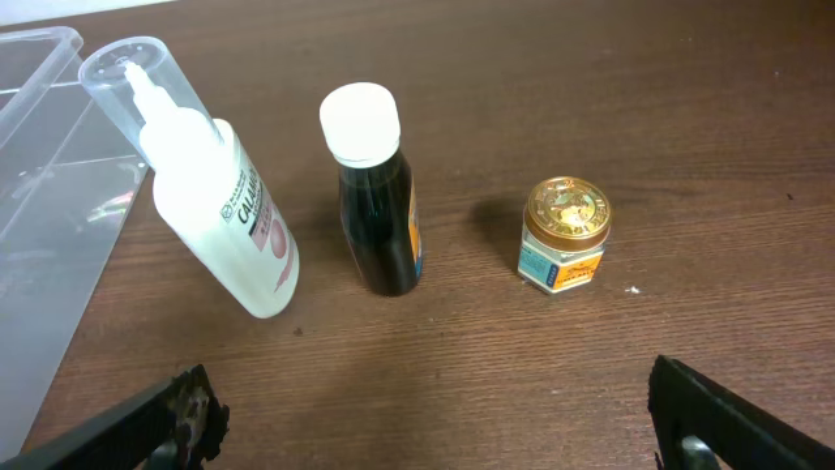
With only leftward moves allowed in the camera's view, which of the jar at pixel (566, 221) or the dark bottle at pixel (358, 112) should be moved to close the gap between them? the jar
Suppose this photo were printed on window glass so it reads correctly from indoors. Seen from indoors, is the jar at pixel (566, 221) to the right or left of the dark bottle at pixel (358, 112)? right
